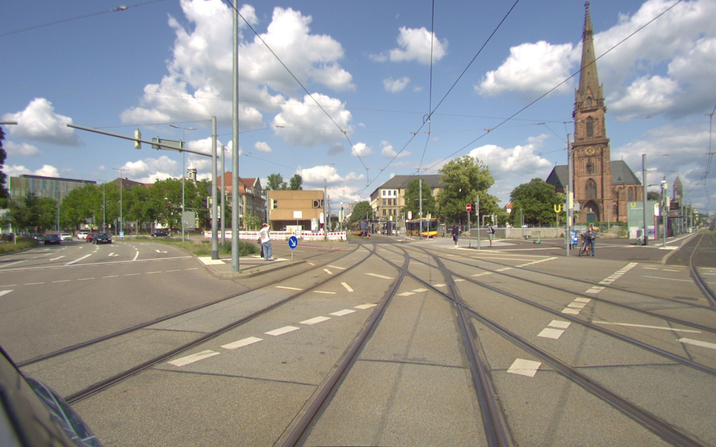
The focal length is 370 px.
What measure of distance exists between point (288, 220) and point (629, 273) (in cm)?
5179

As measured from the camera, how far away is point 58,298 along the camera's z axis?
9.39 meters

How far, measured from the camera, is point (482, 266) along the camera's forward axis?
1541 centimetres

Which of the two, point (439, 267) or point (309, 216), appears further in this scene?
point (309, 216)

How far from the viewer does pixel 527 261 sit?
17.3m

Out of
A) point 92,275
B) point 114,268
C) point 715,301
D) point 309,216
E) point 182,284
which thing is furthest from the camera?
point 309,216

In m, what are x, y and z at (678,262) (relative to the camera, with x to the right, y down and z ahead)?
(14.29, 1.74, 16.32)

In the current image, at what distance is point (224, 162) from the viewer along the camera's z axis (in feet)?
84.4

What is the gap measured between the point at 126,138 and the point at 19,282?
7.14 m

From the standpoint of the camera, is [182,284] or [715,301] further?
[182,284]

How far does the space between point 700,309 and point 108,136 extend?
20621mm

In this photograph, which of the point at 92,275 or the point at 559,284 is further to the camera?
the point at 92,275

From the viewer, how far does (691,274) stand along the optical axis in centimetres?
1221

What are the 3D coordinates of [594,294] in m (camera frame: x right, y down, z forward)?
(5.40, 1.58, 8.31)

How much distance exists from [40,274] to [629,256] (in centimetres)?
2813

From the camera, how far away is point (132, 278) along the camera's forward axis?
43.3ft

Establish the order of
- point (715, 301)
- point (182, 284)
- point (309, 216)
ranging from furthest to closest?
point (309, 216) > point (182, 284) > point (715, 301)

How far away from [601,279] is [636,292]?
93.3 inches

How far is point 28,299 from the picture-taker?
9.38 meters

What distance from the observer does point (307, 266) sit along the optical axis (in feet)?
53.3

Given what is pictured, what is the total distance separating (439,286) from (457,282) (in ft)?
3.36

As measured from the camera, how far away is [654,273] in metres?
12.6

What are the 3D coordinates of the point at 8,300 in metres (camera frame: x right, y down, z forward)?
(-8.58, 1.90, 9.27)
